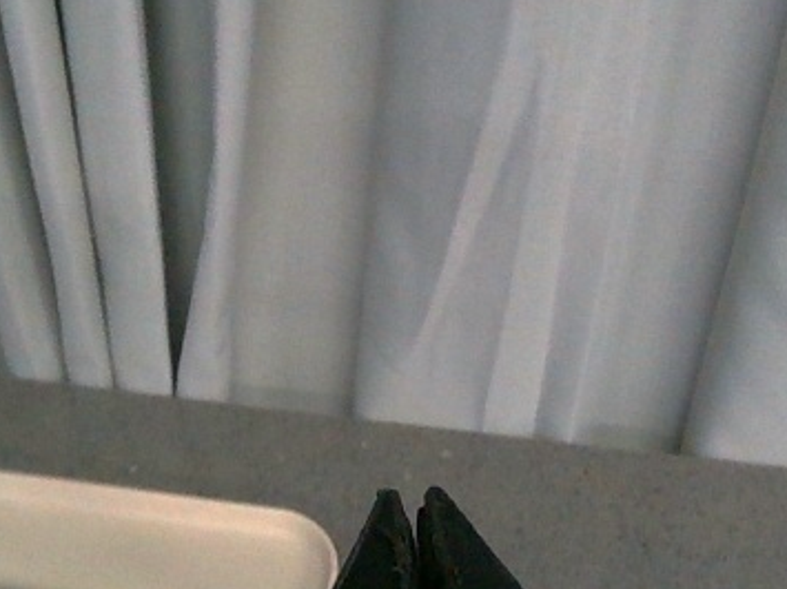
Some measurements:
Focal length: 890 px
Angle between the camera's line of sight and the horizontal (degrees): 32
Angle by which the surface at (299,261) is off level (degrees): 85
